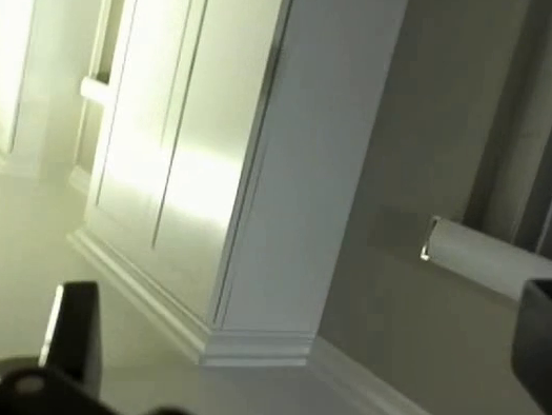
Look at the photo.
> Guess how far the spot at (429,308) is from the lens.
Maybe 6.4ft.
> depth of the spot at (298,408)
I'd estimate 6.6ft.
> Depth reading at the spot at (39,183)?
Its depth is about 12.3ft.
> Which has the larger depth value, the spot at (280,325) or the spot at (482,173)?
The spot at (280,325) is deeper.
> Let me know the depth of the spot at (449,66).
6.4ft, roughly.
